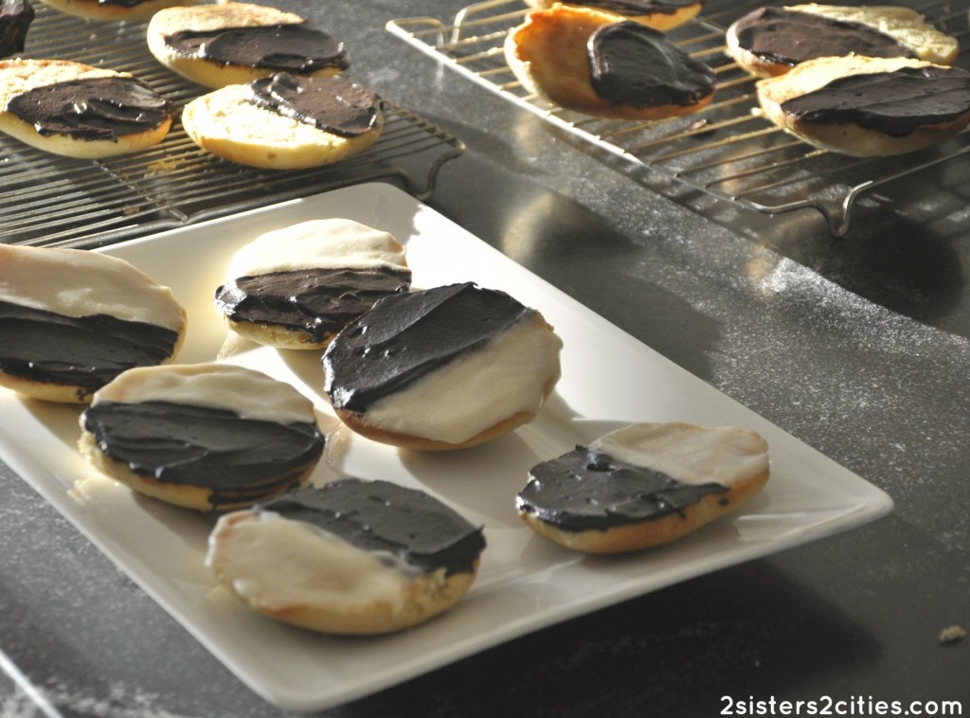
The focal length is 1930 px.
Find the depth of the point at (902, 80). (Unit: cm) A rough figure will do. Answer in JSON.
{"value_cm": 76}
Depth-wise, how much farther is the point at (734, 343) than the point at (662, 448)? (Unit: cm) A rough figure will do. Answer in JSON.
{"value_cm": 13}
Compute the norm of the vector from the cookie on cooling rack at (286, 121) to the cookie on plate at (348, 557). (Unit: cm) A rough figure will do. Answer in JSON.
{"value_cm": 31}
